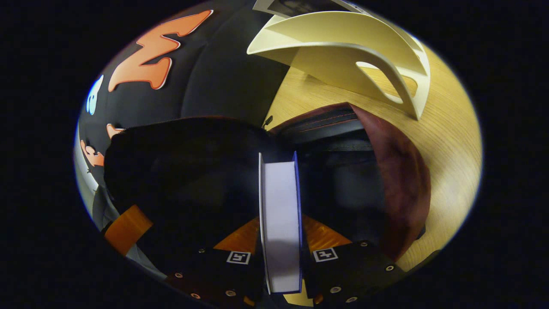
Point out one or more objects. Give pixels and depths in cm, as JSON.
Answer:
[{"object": "book", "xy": [279, 214], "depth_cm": 10.3}]

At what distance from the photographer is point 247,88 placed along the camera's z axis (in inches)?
15.29

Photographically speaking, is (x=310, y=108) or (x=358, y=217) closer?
(x=358, y=217)

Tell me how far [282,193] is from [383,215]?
0.135 meters

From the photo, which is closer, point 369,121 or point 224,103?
point 369,121

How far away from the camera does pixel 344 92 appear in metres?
0.204

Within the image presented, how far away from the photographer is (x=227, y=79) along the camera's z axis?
33.3 cm

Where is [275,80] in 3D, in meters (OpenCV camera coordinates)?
(0.000, -0.314, 0.415)

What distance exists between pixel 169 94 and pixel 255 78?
0.926 ft

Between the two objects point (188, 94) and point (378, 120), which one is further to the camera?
point (188, 94)

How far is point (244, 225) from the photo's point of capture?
0.114 meters

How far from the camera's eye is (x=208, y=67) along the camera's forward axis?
0.275 meters

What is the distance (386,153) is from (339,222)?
128mm

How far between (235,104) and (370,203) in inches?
17.99

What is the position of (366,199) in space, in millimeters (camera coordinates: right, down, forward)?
(120, 61, 143)

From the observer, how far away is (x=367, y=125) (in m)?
0.111

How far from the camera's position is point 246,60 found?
12.17 inches

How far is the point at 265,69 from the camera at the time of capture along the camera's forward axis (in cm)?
36.6
